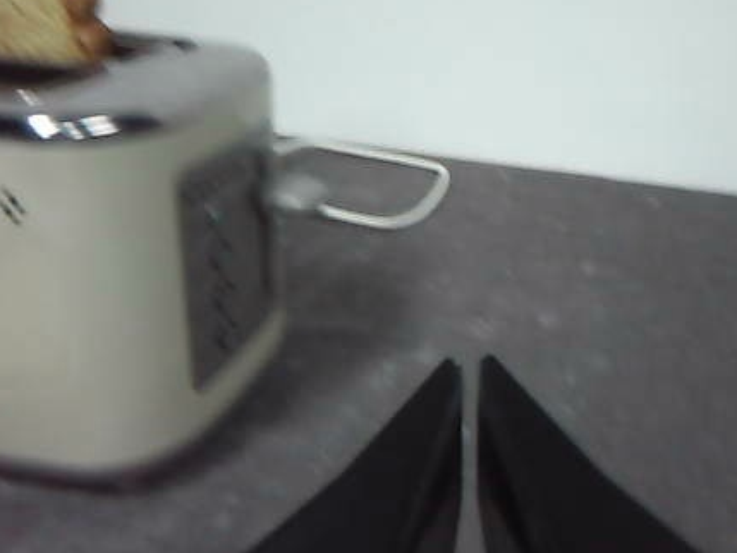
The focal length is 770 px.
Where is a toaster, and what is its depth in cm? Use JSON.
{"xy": [95, 270], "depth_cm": 30.1}
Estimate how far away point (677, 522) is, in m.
0.35
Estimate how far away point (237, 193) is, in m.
0.36
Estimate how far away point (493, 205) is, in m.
0.68
